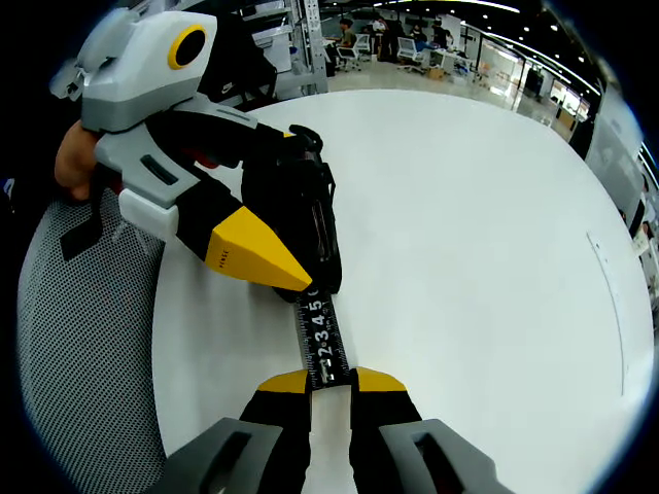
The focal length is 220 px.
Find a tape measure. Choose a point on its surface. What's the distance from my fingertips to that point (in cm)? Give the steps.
Where the fingertips would meet: pixel (338, 361), depth ≈ 12.5 cm
Tape measure: pixel (321, 342), depth ≈ 11.3 cm
Forward = object depth - fingertip depth = 11.3 - 12.5 = -1.2 cm
Right of the fingertips ≈ -1.0 cm
Down from the fingertips ≈ -1.8 cm
Distance = √(forward² + right² + down²) = √((-1.2)² + (-1.0)² + (-1.8)²) = 2.4 cm
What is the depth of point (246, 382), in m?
0.12
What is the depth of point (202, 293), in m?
0.16
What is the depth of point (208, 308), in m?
0.15
